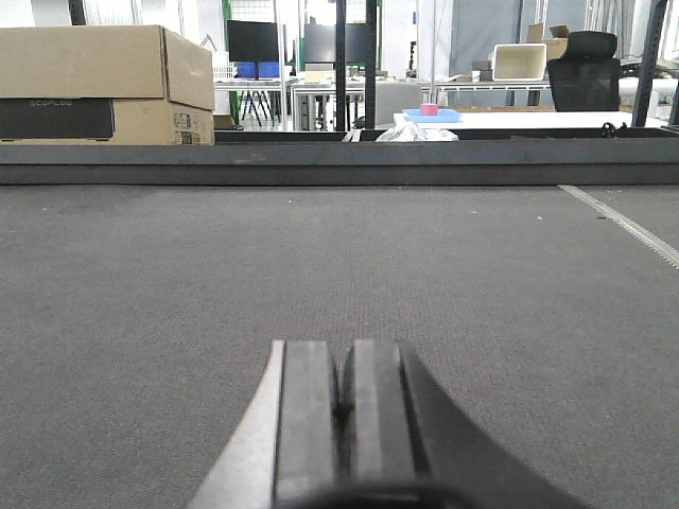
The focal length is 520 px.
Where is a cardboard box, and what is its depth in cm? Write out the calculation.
Location: (79, 85)
Endpoints: (107, 27), (107, 143)
Size in the image = 143 - 27 = 116 px
Physical size ≈ 21.5 cm
Depth = focal length × physical size / size in the image = 520 × 21.5 / 116 = 96.4 cm
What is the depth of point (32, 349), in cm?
46.5
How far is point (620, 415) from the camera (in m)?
0.36
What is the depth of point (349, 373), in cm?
10.0
